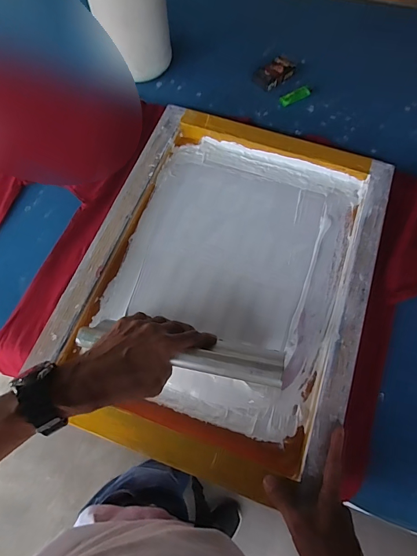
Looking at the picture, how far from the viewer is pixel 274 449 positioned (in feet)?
1.620

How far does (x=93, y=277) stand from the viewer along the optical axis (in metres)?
0.569

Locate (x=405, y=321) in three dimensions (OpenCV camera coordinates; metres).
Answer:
(0.342, 0.076, 0.602)

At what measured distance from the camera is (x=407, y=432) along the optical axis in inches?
22.02

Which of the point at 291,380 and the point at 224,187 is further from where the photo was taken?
the point at 224,187

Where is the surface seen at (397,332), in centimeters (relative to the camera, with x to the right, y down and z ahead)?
(33.0, 9.6, 60.8)

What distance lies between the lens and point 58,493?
1.276 m

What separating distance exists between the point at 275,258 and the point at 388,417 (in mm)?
328

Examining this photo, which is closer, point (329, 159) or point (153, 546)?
point (153, 546)

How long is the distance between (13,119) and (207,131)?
1.425 feet

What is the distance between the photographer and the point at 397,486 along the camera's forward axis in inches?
21.32

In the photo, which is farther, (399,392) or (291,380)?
(399,392)

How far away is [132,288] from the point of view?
59.4 cm

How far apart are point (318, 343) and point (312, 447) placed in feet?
0.514

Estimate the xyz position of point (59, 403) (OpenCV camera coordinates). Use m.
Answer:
(-0.143, 0.121, 0.332)

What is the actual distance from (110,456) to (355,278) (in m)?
1.171

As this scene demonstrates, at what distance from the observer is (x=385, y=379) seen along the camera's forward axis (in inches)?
24.22

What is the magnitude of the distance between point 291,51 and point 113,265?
67.1 centimetres

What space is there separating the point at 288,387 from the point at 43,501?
3.994 ft

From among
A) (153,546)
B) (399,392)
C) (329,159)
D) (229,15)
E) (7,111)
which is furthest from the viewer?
(229,15)

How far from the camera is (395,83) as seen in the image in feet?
2.570

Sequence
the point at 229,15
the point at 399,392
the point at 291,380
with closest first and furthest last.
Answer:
the point at 291,380 < the point at 399,392 < the point at 229,15

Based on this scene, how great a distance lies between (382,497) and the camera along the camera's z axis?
0.553 meters
